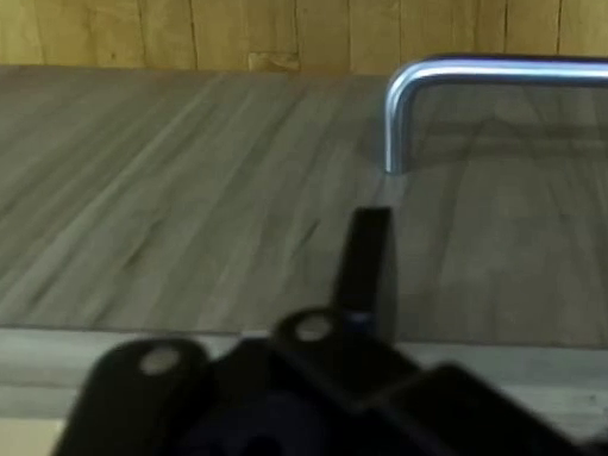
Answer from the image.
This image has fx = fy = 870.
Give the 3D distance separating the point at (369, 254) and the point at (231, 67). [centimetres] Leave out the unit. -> 89.7
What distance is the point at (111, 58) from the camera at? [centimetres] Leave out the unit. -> 103.8
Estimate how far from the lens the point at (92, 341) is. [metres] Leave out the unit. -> 0.181
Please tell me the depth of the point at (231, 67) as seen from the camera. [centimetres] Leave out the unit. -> 101.3
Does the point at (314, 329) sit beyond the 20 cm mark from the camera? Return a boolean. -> false
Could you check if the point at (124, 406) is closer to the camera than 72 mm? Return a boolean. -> false
